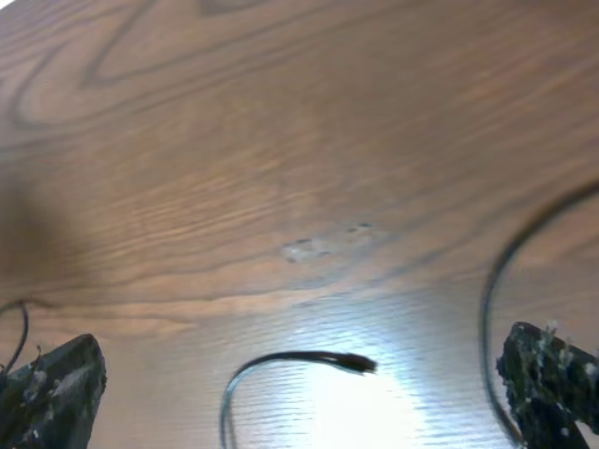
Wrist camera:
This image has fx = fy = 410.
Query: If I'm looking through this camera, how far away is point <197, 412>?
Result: About 37 cm.
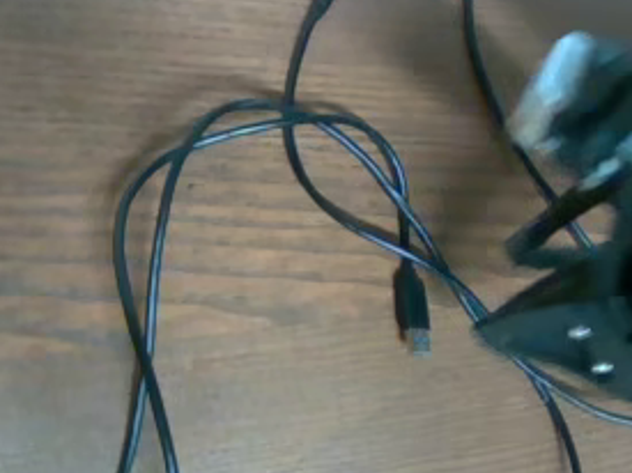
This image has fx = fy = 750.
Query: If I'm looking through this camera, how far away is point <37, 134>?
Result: About 34 cm.
